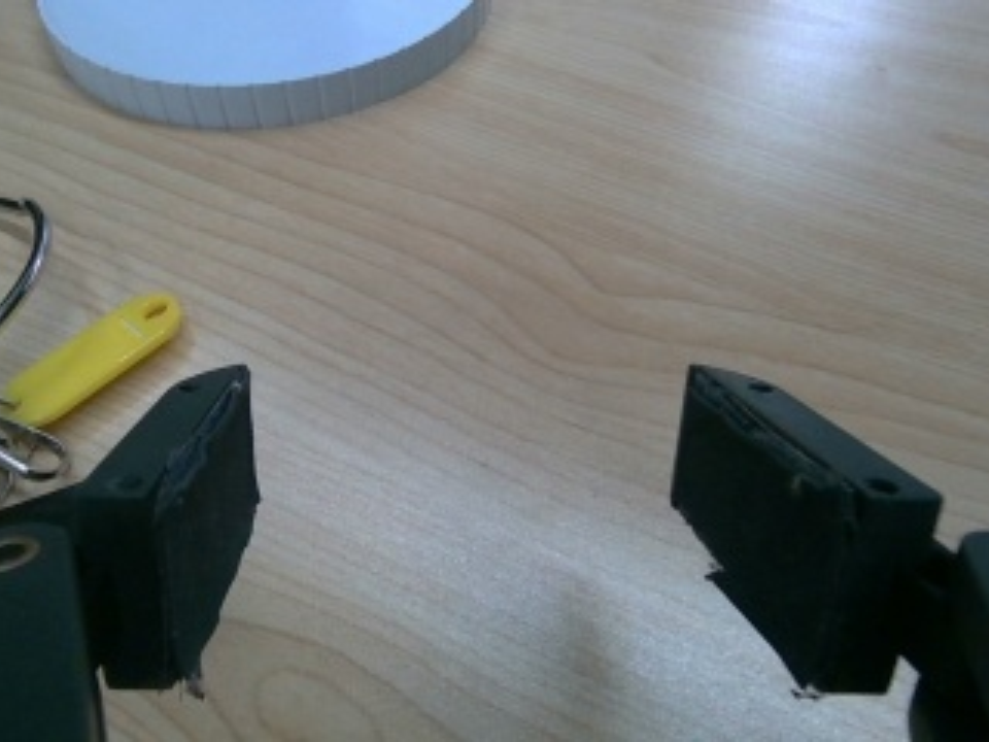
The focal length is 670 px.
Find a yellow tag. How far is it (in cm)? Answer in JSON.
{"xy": [115, 344], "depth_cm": 16.3}
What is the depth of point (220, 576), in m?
0.08
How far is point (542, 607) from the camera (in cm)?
13.3
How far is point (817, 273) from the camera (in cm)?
17.7
